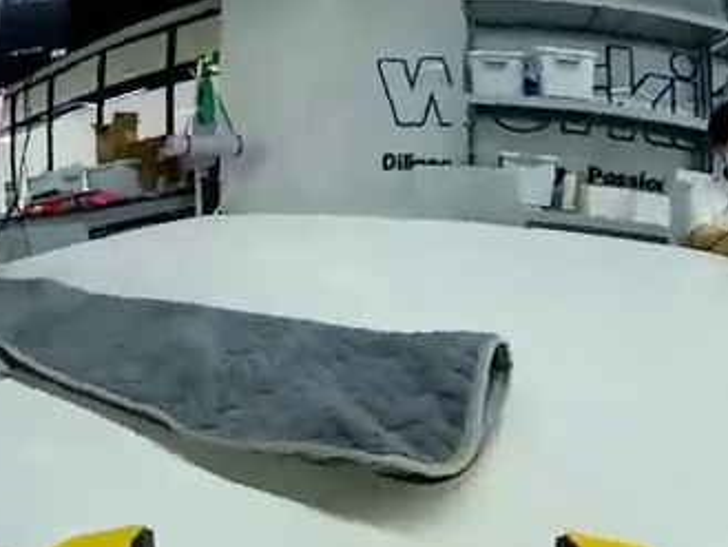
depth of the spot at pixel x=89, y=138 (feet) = 14
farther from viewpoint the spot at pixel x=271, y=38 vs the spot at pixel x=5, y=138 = spot at pixel x=5, y=138
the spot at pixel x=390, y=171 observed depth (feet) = 10
